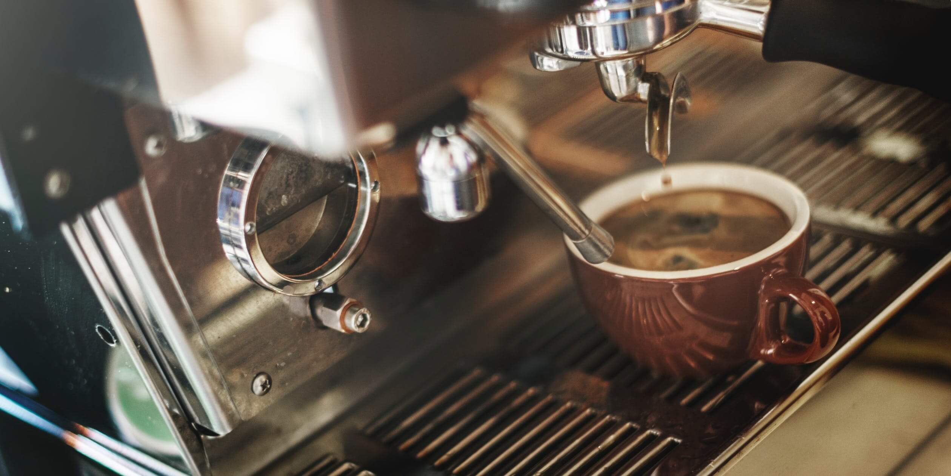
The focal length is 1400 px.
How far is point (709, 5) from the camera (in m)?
0.485
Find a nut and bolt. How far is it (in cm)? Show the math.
Pixel: (340, 312)
Endpoints: (310, 302), (369, 323)
Apparent size = √((369 - 310)² + (323 - 302)²) = 63 px
True size ≈ 2.4 cm
Distance = focal length × true size / apparent size = 1400 × 2.4 / 63 = 53.3 cm
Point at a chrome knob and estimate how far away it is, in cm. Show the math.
Pixel: (451, 175)
Endpoints: (439, 125), (461, 220)
Apparent size = √((461 - 439)² + (220 - 125)²) = 98 px
True size ≈ 3.4 cm
Distance = focal length × true size / apparent size = 1400 × 3.4 / 98 = 48.6 cm
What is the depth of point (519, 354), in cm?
62.6
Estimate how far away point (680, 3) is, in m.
0.470
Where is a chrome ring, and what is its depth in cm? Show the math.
Pixel: (246, 220)
Endpoints: (218, 207), (368, 239)
Apparent size = √((368 - 218)² + (239 - 207)²) = 153 px
True size ≈ 5.6 cm
Distance = focal length × true size / apparent size = 1400 × 5.6 / 153 = 51.2 cm
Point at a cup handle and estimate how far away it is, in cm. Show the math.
Pixel: (773, 329)
Endpoints: (793, 274), (793, 363)
Apparent size = 363 - 274 = 89 px
True size ≈ 3.4 cm
Distance = focal length × true size / apparent size = 1400 × 3.4 / 89 = 53.5 cm
